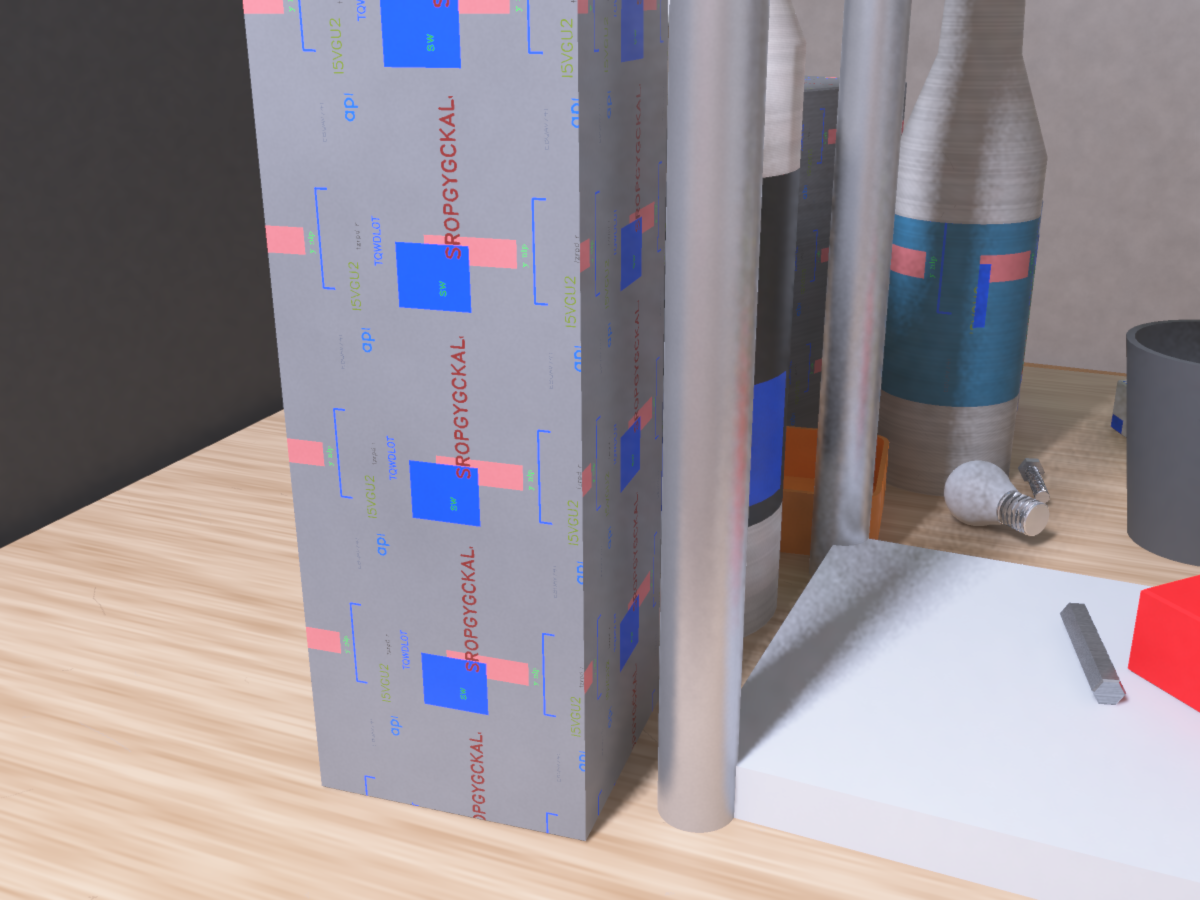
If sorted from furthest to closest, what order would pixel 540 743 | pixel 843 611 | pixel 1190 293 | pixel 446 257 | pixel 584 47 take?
pixel 1190 293, pixel 843 611, pixel 540 743, pixel 446 257, pixel 584 47

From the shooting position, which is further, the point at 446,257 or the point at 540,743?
the point at 540,743

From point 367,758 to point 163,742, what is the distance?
7.0 centimetres

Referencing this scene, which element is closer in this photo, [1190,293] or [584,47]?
[584,47]

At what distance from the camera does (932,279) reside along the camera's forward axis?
0.488m

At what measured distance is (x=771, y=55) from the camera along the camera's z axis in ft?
1.116

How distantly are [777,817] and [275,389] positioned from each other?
0.410 meters

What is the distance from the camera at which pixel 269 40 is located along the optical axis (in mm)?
259

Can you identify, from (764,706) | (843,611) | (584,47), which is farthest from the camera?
(843,611)

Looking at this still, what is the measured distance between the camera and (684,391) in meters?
0.271

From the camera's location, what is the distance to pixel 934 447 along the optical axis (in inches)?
20.06

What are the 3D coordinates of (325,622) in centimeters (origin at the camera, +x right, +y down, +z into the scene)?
(-6.9, 4.4, 30.8)

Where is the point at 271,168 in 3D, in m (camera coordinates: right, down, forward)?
(-0.073, -0.062, 0.269)

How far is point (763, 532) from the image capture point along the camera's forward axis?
39.6 cm

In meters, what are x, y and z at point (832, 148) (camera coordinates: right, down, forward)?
(0.099, -0.129, 0.521)

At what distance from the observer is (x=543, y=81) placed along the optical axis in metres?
0.244

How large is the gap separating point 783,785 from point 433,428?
0.412ft

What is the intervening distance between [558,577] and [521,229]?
0.080 metres

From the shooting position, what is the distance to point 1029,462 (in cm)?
52.8

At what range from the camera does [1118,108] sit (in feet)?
9.880

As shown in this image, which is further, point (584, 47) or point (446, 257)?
point (446, 257)

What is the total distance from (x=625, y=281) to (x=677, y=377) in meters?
0.031

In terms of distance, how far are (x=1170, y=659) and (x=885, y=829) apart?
10.3 cm
